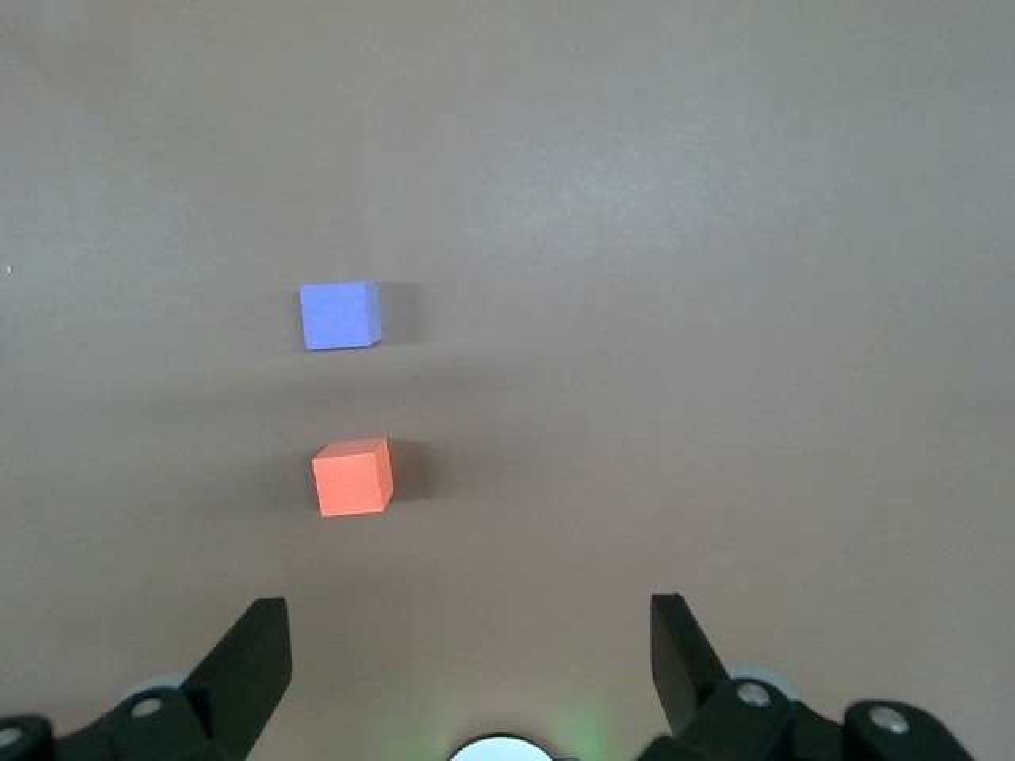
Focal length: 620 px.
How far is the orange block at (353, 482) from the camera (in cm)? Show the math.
Physical span: about 7.3 cm
Edge pixels: (348, 441), (357, 512)
Span in pixels = sqrt((357 - 348)^2 + (512 - 441)^2) = 72 px
Distance from the camera = focal length * physical span / span in pixels = 620 * 7.3 / 72 = 62.9 cm
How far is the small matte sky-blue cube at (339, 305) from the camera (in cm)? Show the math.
Physical span: about 6.2 cm
Edge pixels: (338, 282), (343, 348)
Span in pixels = sqrt((343 - 338)^2 + (348 - 282)^2) = 66 px
Distance from the camera = focal length * physical span / span in pixels = 620 * 6.2 / 66 = 58.2 cm
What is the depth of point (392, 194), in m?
0.61
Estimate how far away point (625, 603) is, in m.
0.69
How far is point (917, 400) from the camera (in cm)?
65.0
